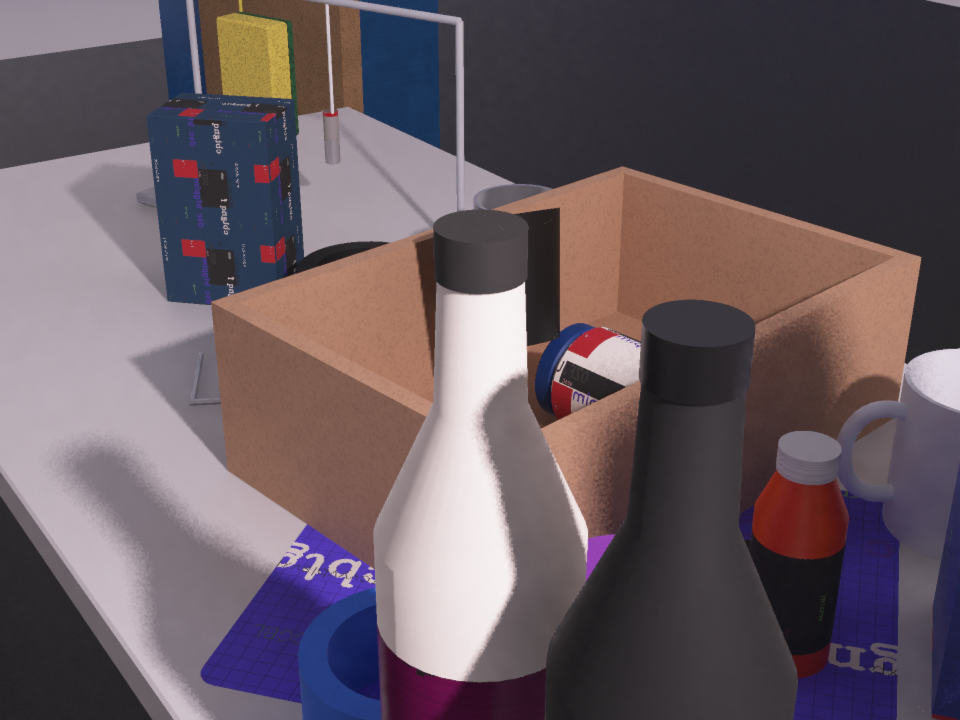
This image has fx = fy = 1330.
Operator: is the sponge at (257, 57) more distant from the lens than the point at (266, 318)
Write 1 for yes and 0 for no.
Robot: 1
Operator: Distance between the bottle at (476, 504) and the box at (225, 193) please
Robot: Roughly 0.671 metres.
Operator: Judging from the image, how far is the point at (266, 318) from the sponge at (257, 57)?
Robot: Roughly 0.502 metres.
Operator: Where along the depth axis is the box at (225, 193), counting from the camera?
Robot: Roughly 1.048 metres.
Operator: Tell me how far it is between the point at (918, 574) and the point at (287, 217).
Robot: Roughly 0.575 metres.
